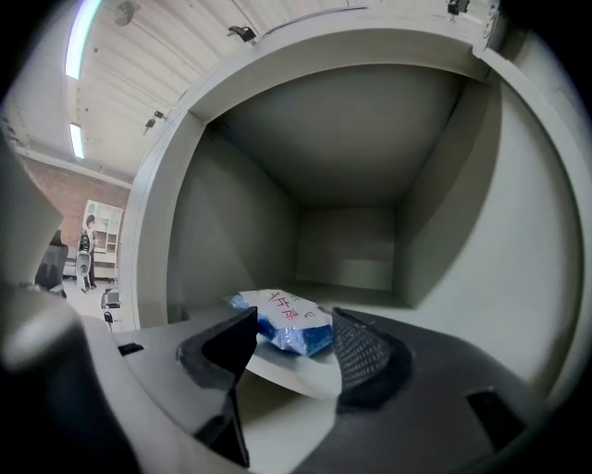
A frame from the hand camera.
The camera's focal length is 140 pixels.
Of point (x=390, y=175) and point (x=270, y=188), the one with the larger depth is point (x=270, y=188).
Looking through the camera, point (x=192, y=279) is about fourteen centimetres away.
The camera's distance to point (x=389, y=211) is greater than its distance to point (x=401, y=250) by seven centimetres.
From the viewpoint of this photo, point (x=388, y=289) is thirty-three centimetres away.
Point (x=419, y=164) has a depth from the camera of sixteen centimetres.
